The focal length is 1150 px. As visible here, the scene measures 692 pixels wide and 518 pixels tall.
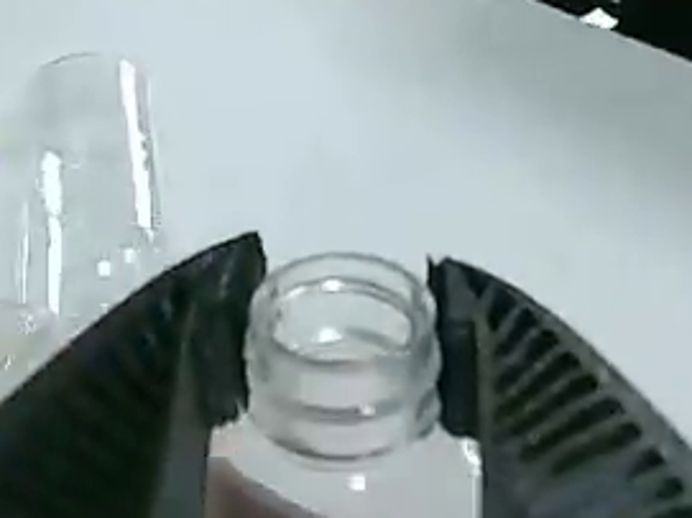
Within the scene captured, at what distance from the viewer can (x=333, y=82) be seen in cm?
39.5

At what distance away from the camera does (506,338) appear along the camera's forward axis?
12.3 centimetres

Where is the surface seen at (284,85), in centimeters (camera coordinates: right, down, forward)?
(-2.1, -5.9, 39.2)

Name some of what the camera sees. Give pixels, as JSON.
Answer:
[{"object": "upright clear bottle", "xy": [338, 373]}]

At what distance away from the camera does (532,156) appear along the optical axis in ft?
1.217

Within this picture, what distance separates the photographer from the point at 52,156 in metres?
0.352

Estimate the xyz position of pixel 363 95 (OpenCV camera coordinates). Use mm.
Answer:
(6, -56, 390)

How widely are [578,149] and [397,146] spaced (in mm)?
60

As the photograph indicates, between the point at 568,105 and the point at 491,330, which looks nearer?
the point at 491,330

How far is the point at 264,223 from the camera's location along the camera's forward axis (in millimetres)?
337

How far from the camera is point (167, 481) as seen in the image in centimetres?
10.0

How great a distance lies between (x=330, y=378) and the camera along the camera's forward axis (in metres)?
0.132

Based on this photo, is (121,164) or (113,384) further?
(121,164)

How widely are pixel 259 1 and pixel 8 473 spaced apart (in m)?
0.355

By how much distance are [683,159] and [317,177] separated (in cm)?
12.2

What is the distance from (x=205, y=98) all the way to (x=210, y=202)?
0.054 meters

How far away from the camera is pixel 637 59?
1.377 feet
